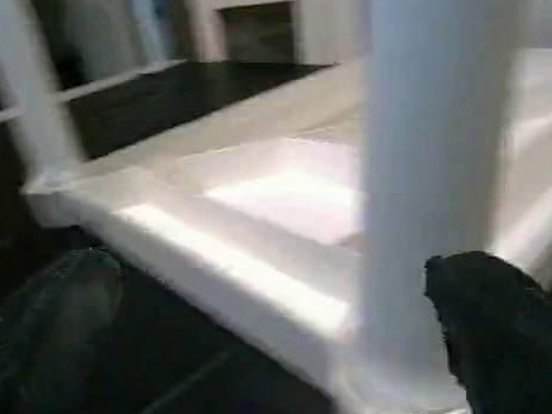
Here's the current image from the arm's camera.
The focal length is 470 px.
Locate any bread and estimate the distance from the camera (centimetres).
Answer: I don't see any bread in this image.
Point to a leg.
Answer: column 429, row 185
